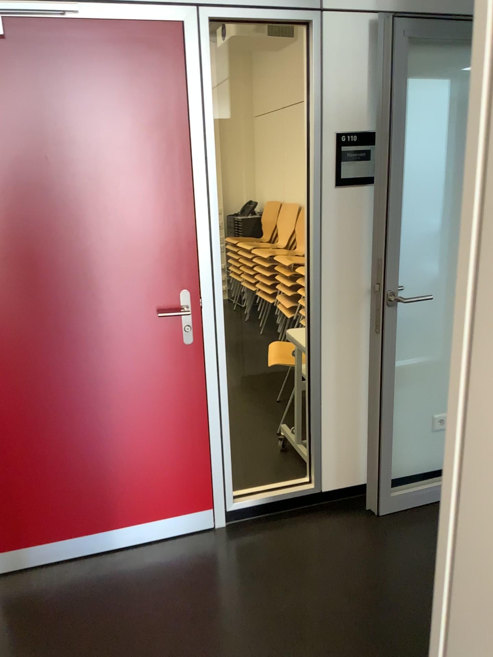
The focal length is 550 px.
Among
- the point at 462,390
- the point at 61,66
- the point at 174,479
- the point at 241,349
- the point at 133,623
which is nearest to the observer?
the point at 462,390

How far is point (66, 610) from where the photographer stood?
6.74 feet

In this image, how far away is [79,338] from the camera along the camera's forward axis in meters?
2.11

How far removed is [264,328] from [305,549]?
2593 mm

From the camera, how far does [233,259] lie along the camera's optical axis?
4406 mm

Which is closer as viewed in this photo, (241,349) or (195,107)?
(195,107)

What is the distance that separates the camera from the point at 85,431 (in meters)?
2.21

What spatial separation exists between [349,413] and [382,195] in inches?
39.4

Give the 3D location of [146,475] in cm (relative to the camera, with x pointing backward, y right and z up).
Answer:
(-234, -42, -66)

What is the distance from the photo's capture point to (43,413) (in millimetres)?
2139

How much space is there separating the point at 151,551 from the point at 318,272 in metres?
1.40

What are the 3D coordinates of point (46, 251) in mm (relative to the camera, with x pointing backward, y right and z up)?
(-1989, -725, 254)

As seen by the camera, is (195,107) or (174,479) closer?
(195,107)

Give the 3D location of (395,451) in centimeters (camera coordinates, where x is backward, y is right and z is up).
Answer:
(-263, 72, -63)

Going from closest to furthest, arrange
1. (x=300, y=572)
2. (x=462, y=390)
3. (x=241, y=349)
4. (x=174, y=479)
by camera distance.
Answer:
1. (x=462, y=390)
2. (x=300, y=572)
3. (x=174, y=479)
4. (x=241, y=349)

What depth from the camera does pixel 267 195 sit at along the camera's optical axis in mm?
3846

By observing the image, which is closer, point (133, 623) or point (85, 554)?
point (133, 623)

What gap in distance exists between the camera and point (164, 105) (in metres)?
1.98

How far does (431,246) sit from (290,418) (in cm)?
131

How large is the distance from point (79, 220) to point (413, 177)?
54.6 inches

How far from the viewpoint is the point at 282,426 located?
10.5 feet

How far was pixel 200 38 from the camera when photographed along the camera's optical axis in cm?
192

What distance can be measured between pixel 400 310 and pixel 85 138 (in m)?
1.51
